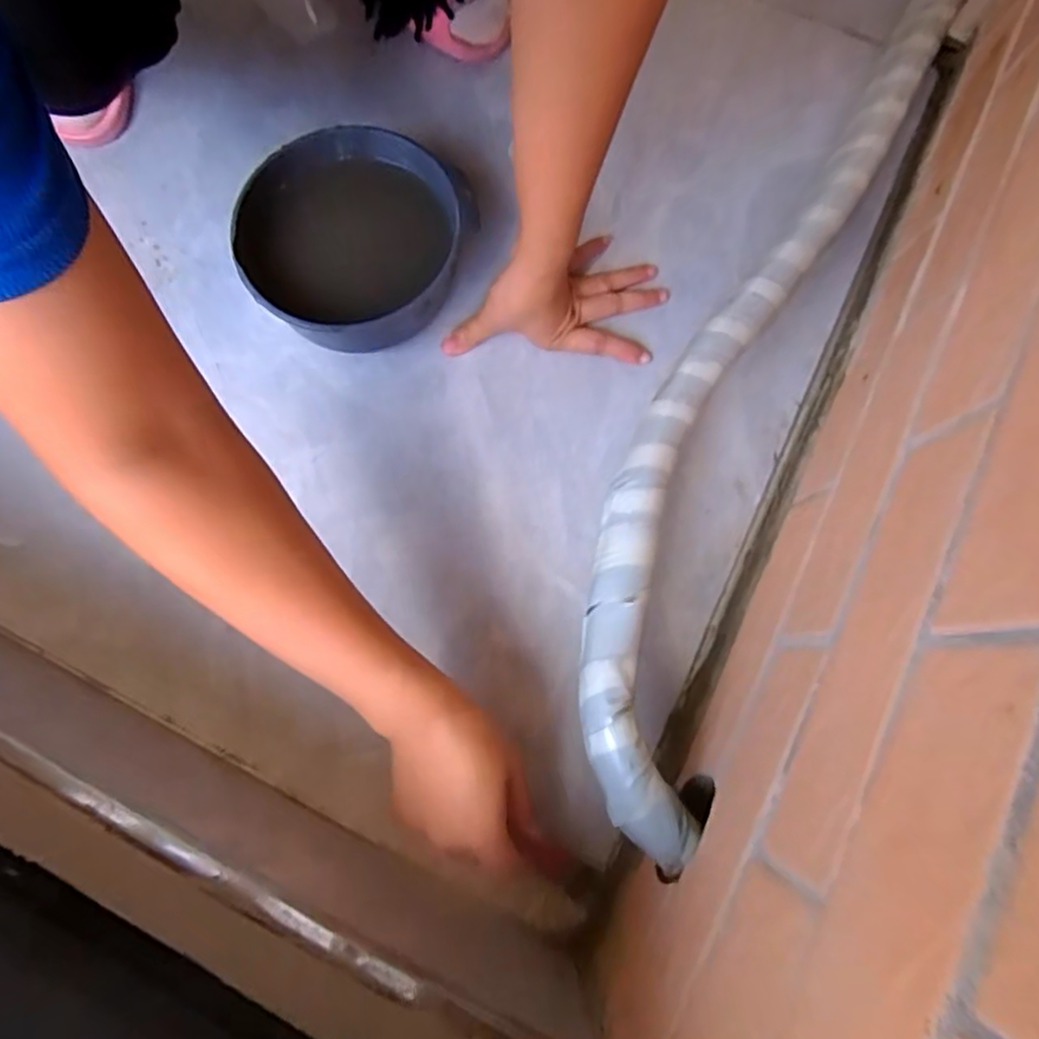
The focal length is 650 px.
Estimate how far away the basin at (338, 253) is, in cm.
49.6
